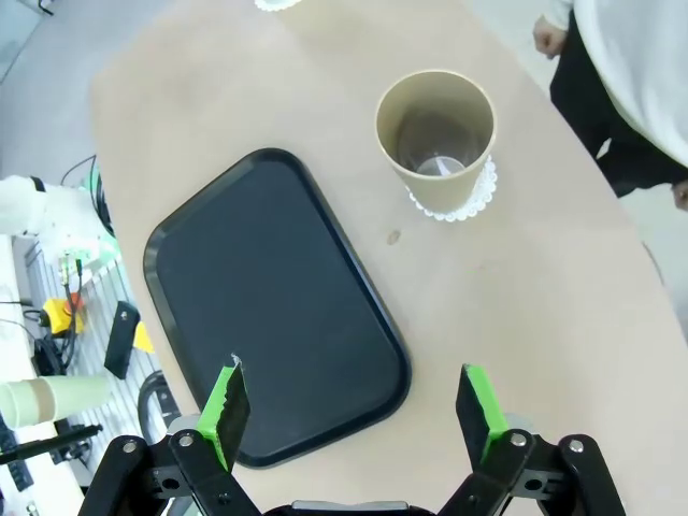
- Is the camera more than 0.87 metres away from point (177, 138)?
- no
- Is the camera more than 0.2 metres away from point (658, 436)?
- yes
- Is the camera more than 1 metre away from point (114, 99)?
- no
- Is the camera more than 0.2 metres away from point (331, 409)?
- yes
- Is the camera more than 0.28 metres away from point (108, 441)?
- yes
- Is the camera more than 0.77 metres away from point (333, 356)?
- no
